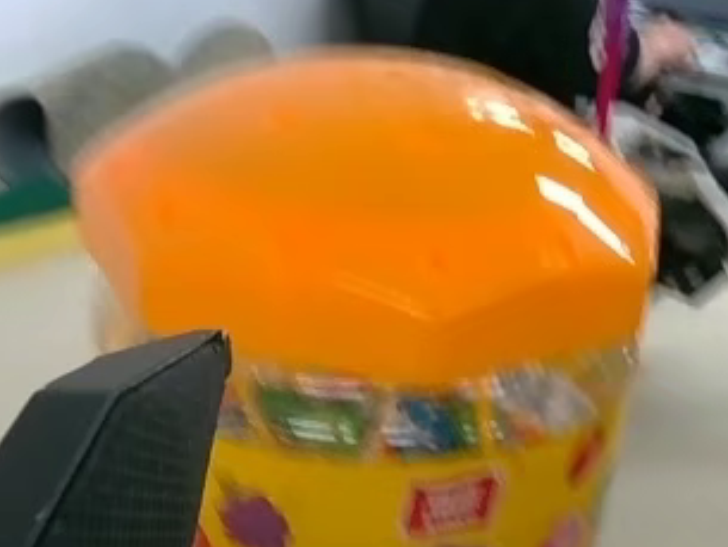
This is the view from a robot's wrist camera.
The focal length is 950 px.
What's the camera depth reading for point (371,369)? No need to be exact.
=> ~16 cm
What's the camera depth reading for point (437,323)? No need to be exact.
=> ~16 cm
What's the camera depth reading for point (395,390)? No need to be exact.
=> ~17 cm
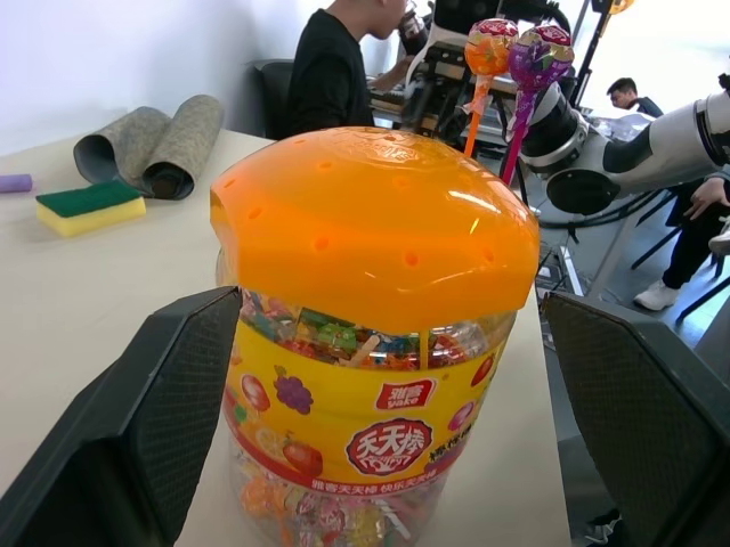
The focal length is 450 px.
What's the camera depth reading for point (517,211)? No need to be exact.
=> ~16 cm
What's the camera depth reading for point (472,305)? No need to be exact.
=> ~14 cm
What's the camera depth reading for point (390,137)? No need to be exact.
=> ~18 cm
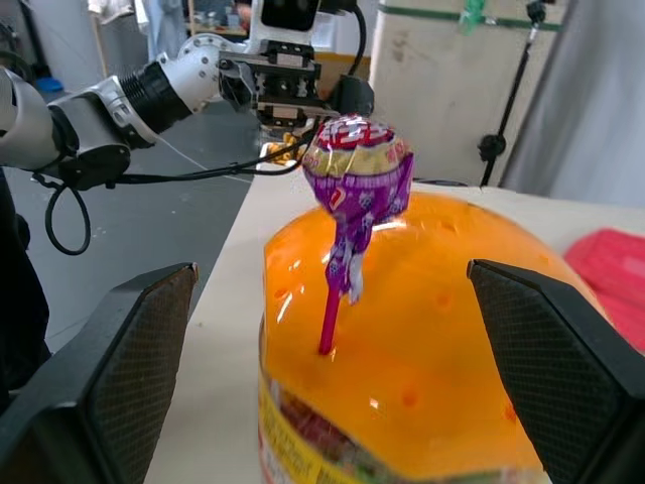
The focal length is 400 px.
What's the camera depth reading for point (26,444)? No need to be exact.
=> ~5 cm
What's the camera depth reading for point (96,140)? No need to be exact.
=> ~35 cm
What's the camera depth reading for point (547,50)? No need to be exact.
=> ~96 cm
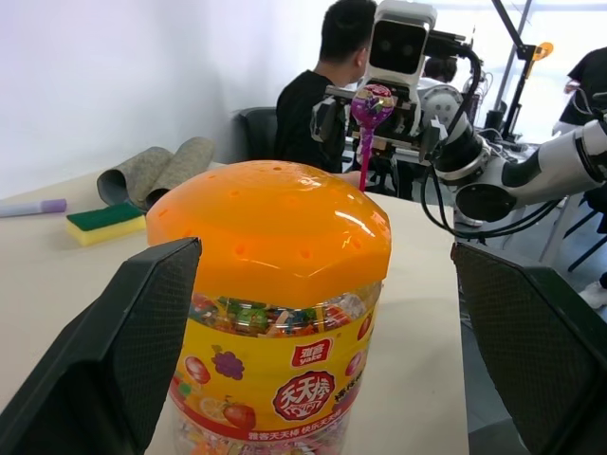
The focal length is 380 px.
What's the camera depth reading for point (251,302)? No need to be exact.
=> ~15 cm
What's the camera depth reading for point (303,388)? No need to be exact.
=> ~18 cm
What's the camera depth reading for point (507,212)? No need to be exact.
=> ~43 cm
